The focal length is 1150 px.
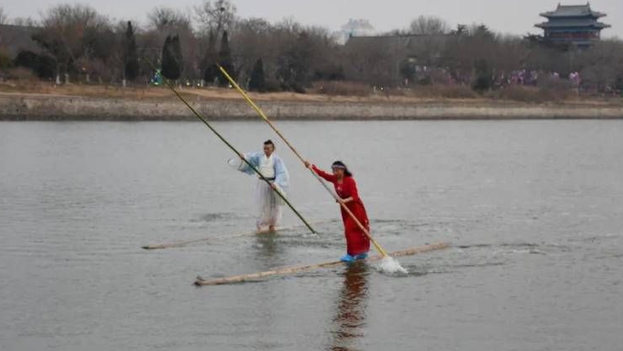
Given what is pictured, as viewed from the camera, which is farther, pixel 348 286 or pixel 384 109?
pixel 384 109

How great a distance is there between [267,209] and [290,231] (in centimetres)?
67

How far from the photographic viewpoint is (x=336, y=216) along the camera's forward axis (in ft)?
68.8

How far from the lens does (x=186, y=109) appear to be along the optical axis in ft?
210

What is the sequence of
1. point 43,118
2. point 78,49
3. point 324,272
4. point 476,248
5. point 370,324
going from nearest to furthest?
point 370,324
point 324,272
point 476,248
point 43,118
point 78,49

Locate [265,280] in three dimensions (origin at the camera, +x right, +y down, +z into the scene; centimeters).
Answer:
(-55, 125, 1382)

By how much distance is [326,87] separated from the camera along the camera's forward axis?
7818 centimetres

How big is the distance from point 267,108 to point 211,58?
297 inches

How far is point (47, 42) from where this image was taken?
6760cm

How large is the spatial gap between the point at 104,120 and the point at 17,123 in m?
6.12

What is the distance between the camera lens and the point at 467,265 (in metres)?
15.6

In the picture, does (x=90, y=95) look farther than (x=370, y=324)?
Yes

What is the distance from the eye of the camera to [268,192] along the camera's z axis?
1749 centimetres

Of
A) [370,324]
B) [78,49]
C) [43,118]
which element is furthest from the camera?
[78,49]

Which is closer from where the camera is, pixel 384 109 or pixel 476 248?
pixel 476 248

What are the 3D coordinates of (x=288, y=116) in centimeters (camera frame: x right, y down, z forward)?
(-134, -347, 6834)

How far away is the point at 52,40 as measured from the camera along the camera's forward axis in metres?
67.5

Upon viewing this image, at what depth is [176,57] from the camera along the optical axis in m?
69.5

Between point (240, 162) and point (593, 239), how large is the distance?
20.0ft

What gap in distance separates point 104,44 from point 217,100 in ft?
33.2

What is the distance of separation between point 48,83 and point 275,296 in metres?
53.1

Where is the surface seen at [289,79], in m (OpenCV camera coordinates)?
(-1.49, -6.61, 79.30)

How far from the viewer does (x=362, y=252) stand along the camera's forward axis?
594 inches
